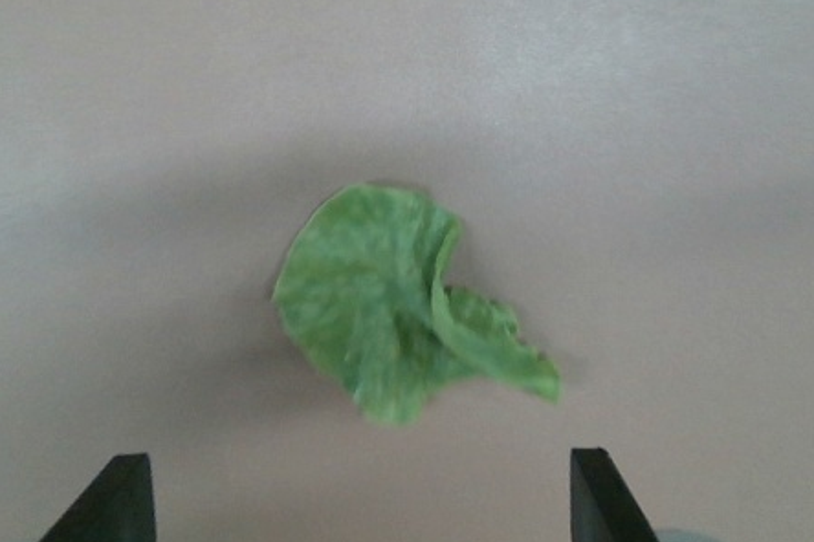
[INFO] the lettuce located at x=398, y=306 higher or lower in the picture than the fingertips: higher
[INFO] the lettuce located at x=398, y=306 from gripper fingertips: 20.0 cm
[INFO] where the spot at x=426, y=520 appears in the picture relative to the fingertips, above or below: below
